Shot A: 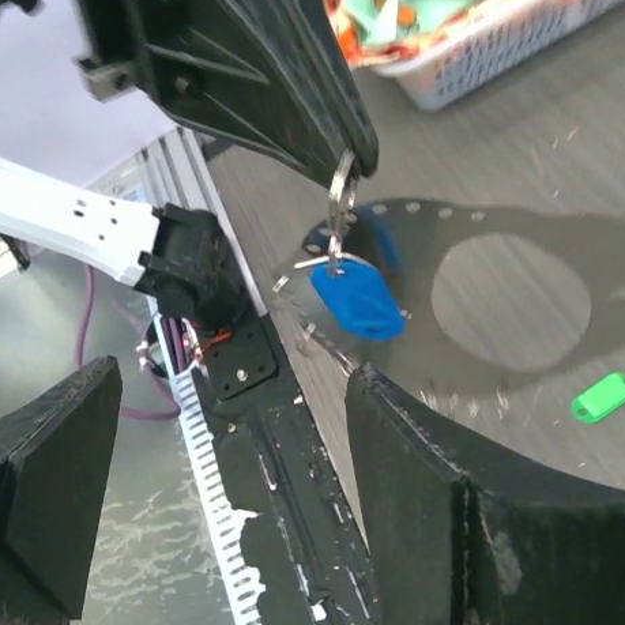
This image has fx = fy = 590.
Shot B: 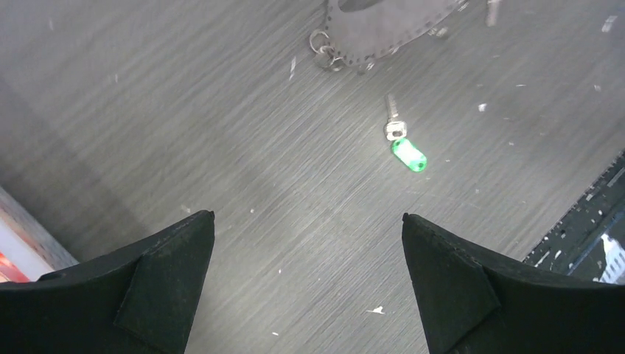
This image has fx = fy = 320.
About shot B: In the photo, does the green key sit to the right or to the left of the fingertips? right
